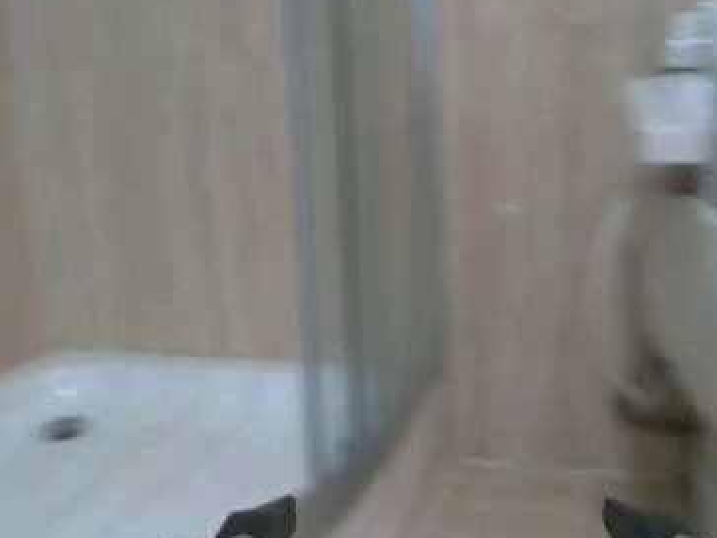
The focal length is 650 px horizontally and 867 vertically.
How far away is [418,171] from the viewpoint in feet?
3.75

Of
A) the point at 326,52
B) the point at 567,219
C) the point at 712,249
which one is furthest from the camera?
the point at 567,219

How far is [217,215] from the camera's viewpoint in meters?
1.23

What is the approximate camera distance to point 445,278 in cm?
114.5

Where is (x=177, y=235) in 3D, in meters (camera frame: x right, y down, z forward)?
(-0.339, -0.046, 1.265)

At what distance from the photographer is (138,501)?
0.97 meters

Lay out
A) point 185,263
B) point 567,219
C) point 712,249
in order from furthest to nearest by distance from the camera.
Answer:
1. point 185,263
2. point 567,219
3. point 712,249

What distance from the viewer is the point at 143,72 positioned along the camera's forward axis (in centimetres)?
124.1

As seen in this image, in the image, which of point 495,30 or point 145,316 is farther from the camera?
point 145,316

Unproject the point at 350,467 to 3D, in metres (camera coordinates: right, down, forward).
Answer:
(-0.008, 0.188, 0.810)

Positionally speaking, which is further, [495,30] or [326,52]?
[495,30]

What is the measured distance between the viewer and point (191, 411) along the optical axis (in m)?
1.23

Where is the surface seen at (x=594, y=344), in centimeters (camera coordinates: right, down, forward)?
(40.7, 9.7, 107.1)

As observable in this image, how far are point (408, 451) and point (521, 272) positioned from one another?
0.31 m

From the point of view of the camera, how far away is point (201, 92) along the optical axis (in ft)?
3.98

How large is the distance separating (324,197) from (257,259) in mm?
463

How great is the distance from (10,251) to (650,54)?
4.033 ft

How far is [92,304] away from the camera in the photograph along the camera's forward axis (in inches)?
52.97

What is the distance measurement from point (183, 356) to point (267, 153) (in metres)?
0.35

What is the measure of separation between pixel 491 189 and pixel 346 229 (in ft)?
1.25

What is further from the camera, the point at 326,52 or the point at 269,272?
the point at 269,272

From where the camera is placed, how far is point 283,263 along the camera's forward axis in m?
1.19

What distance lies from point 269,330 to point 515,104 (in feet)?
1.79
